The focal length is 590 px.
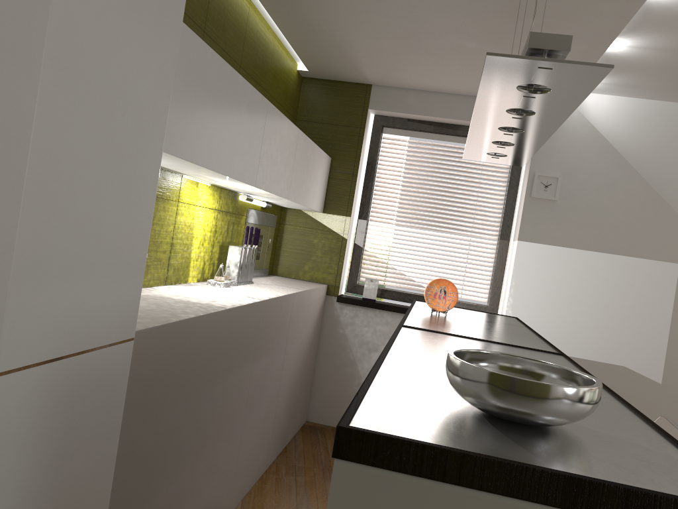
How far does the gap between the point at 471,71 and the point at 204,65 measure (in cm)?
225

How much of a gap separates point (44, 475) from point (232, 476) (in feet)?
5.29

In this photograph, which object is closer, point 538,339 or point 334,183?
point 538,339

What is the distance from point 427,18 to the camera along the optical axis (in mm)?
3096

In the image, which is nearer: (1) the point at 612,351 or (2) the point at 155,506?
(2) the point at 155,506

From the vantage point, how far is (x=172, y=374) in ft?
6.50

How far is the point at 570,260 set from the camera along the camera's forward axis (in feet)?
13.7

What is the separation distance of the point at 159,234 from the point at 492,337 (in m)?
1.57

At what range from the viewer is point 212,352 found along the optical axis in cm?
232

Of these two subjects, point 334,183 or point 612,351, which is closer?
point 612,351

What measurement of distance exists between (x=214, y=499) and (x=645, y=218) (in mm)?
3353

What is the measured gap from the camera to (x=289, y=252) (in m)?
4.64

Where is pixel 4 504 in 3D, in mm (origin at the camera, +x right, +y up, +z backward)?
(-707, -528, -1240)

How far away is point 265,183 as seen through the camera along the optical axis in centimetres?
305

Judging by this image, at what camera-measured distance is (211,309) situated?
2340 mm

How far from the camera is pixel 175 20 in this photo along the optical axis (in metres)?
1.61

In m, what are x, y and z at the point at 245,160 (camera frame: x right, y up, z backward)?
(-0.43, 0.44, -2.72)

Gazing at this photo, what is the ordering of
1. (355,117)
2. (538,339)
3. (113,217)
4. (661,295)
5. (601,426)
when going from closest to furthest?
(601,426), (113,217), (538,339), (661,295), (355,117)

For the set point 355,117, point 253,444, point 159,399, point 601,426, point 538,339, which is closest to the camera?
point 601,426

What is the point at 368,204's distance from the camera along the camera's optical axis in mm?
4700

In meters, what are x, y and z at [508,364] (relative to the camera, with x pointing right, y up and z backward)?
(0.40, -0.26, -1.37)

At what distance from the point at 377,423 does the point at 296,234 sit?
367 cm

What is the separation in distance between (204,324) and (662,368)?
3372 mm
